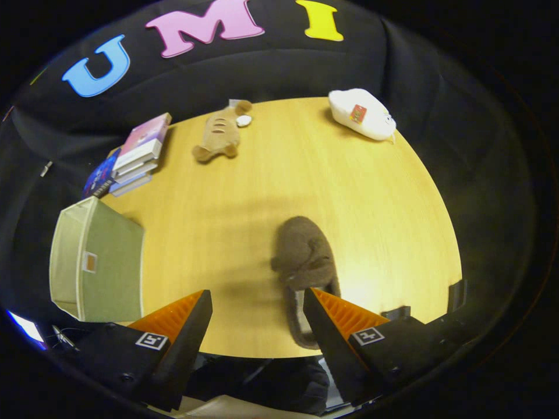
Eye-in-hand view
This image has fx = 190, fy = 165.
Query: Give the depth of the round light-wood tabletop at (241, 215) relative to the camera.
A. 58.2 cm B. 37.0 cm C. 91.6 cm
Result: B
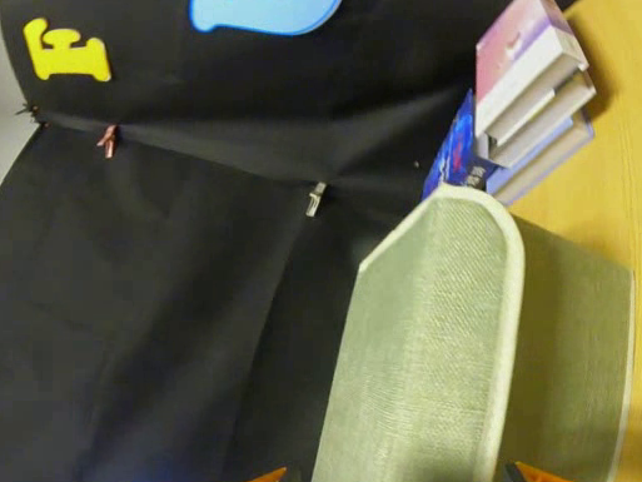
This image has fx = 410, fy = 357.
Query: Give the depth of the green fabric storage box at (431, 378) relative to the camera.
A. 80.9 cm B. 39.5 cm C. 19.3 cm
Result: C
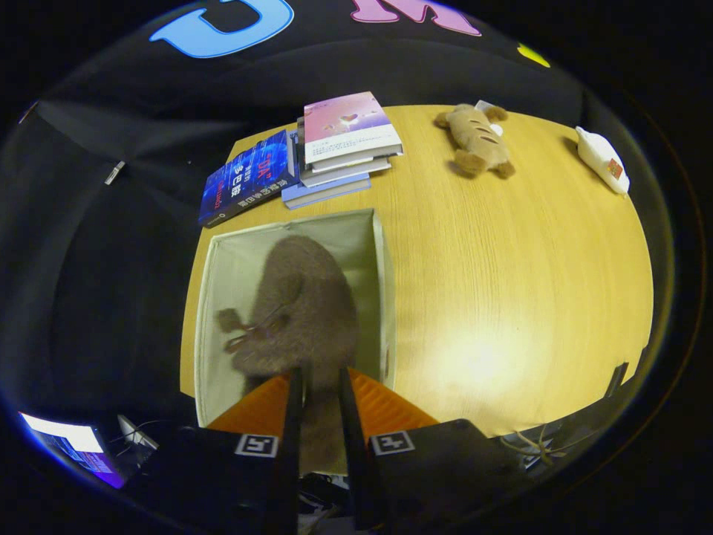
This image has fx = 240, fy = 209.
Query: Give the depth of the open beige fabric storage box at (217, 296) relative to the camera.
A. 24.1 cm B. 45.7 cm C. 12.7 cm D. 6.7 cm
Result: A
